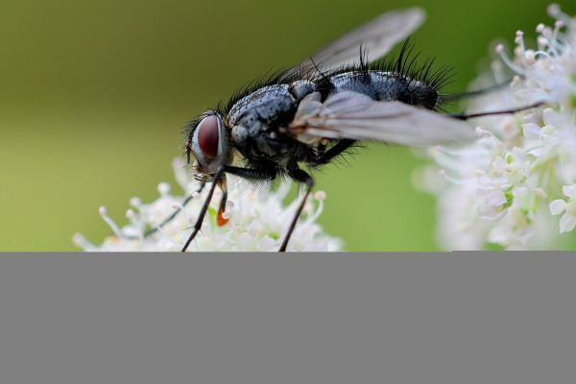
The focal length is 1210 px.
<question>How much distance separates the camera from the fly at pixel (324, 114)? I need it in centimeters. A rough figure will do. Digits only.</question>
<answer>5</answer>
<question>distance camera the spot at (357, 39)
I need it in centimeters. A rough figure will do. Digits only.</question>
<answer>6</answer>
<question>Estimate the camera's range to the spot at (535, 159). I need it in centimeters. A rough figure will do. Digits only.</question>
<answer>5</answer>
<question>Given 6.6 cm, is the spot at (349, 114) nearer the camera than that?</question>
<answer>Yes.</answer>
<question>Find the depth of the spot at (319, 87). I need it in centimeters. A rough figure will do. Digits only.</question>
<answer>5</answer>
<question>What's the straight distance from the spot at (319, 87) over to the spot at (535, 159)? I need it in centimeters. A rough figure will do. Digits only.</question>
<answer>1</answer>
